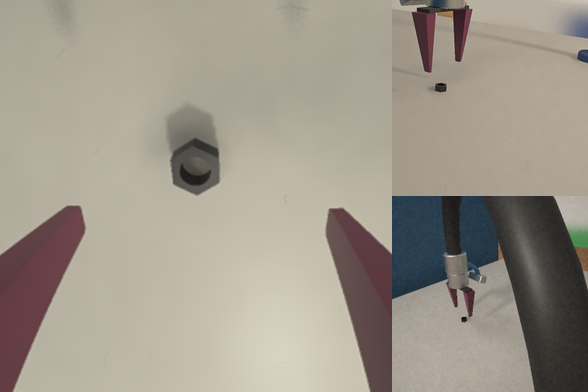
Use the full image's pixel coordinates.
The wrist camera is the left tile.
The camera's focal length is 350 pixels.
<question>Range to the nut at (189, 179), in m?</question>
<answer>about 0.150 meters</answer>
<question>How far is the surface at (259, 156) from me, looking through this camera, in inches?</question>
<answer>about 5.8 inches</answer>
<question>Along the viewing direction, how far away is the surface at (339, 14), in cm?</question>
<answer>about 11.6 centimeters</answer>
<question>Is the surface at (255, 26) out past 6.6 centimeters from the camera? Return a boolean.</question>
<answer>true</answer>
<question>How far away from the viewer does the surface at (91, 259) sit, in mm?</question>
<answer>about 185 millimeters</answer>
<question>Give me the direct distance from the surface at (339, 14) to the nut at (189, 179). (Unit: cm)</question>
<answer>about 9.2 centimeters</answer>
